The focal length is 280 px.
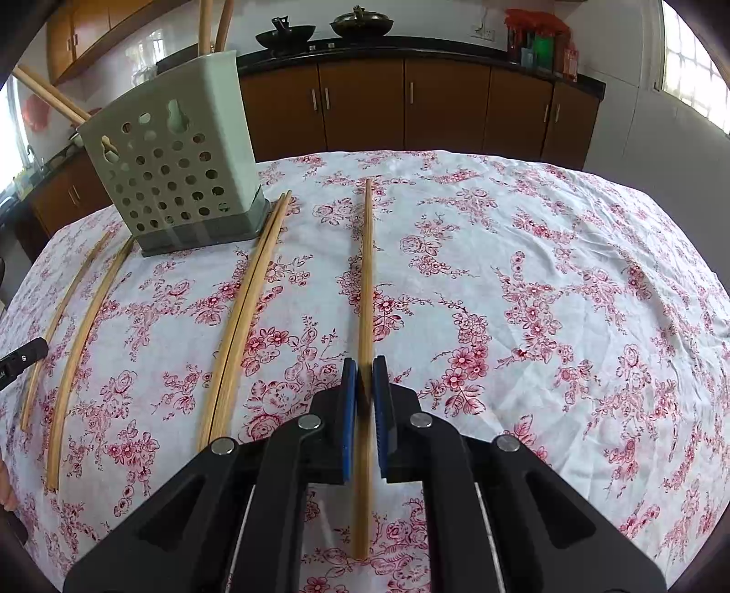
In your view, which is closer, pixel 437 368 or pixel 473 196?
pixel 437 368

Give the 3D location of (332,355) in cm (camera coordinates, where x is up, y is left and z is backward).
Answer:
(-2.9, 1.6, -13.7)

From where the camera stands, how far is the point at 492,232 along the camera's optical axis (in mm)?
200

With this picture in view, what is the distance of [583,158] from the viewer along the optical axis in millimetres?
1166

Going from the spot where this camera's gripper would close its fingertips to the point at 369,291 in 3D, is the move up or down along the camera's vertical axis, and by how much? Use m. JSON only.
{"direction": "up", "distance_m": 0.039}

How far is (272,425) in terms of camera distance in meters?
0.113

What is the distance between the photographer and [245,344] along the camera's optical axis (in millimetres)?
141

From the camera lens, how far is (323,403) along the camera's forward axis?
88 mm

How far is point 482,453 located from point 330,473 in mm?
42

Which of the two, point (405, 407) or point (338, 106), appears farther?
point (338, 106)

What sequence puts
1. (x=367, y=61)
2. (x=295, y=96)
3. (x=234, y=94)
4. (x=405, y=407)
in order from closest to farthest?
1. (x=405, y=407)
2. (x=234, y=94)
3. (x=367, y=61)
4. (x=295, y=96)

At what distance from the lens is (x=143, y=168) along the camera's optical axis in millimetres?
140

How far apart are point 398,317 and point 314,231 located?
0.097m

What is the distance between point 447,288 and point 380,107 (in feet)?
4.101

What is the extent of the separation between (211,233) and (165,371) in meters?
0.114

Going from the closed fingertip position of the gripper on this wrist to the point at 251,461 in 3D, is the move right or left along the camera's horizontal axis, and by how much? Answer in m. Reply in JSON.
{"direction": "left", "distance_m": 0.032}

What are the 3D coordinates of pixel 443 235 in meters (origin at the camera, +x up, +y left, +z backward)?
(0.045, -0.058, -0.198)

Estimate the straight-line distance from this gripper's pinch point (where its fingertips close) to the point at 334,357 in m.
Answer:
0.019

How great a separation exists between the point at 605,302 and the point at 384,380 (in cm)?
17.5

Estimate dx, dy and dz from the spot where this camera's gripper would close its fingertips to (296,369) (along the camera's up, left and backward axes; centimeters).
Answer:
(0.1, 3.5, -0.3)

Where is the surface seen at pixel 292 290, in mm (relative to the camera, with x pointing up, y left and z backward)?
(4, 43, -166)

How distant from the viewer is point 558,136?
1092mm

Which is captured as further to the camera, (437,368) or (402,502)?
(437,368)

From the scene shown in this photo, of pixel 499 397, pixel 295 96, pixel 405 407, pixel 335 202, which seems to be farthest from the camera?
pixel 295 96

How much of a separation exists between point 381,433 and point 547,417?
3.58 inches

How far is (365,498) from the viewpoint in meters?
0.092

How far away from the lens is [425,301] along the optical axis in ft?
0.515
